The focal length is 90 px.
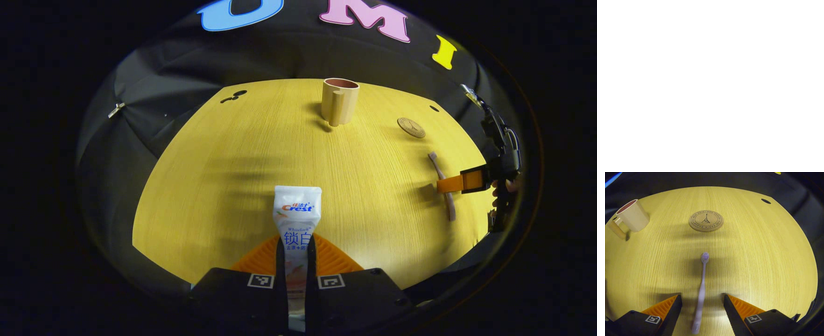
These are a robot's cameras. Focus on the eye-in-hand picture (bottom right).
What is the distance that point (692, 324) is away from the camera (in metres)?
0.11

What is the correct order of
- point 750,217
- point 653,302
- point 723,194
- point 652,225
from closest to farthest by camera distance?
point 653,302 < point 652,225 < point 750,217 < point 723,194

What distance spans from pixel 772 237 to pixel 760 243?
0.212ft

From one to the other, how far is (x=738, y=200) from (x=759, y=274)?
32.2 centimetres

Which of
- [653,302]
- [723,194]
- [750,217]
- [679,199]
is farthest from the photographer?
[723,194]

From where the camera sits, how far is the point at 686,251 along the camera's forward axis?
179 mm

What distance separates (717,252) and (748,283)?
93 millimetres

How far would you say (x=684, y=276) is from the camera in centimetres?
15.6

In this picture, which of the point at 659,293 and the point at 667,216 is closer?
the point at 659,293

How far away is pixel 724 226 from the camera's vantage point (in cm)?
21.8

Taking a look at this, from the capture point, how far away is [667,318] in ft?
0.21

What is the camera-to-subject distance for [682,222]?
0.22 metres

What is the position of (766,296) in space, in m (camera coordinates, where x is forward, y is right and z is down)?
(0.148, 0.113, 0.096)

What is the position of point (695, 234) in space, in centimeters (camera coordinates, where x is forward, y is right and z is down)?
(20.0, -4.2, -5.1)

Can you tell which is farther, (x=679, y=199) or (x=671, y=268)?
(x=679, y=199)

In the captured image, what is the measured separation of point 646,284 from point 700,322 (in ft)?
0.44

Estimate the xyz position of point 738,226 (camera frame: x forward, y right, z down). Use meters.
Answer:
(0.222, 0.063, -0.078)

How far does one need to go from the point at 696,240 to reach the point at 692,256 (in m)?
0.04

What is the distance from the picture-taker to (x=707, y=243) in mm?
191

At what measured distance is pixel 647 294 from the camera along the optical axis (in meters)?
0.13

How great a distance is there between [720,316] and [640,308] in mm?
167

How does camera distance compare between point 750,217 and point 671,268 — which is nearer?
point 671,268

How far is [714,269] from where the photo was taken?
0.17 m
